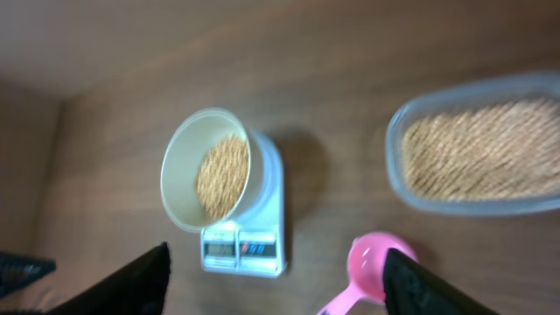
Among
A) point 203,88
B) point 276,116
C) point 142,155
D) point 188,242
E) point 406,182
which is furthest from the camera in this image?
point 142,155

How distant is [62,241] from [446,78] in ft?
3.051

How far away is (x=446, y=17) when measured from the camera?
36.7 centimetres

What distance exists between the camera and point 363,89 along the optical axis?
1.327 feet

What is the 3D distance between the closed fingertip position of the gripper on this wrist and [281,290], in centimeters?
34.5

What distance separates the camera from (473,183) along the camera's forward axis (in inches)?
11.31

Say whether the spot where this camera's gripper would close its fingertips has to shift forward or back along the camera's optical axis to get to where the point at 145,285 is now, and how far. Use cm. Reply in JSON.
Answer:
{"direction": "back", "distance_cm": 1.9}

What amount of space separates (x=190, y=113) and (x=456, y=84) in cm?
46.8

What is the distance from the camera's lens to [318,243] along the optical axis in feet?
1.279

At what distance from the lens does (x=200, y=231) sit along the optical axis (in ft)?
1.653

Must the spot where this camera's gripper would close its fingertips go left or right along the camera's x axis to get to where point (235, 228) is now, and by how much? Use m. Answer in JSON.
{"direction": "left", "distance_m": 0.063}

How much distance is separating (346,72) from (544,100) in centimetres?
23.2

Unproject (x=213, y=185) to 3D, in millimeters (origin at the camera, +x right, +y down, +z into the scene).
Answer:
(-96, 42, 425)

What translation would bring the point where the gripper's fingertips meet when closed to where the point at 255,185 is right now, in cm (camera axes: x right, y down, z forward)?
(-2.8, 0.1, 27.5)

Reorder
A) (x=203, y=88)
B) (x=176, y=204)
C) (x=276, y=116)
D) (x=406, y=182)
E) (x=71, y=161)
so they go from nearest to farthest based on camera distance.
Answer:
(x=406, y=182), (x=176, y=204), (x=276, y=116), (x=203, y=88), (x=71, y=161)

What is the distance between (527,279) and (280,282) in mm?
280

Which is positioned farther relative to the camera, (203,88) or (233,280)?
(203,88)

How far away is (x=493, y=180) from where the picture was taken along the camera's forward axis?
0.280 meters

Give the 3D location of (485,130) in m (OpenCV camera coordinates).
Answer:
(0.217, -0.028, 0.294)

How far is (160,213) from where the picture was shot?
56.8cm

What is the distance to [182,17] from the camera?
0.578 m

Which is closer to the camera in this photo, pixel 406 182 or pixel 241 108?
pixel 406 182

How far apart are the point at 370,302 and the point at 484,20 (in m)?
0.370

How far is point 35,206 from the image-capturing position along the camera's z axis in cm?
84.6

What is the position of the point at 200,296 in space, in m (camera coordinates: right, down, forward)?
(-0.128, 0.233, 0.473)

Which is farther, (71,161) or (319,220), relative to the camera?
(71,161)

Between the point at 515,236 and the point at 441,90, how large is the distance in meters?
0.181
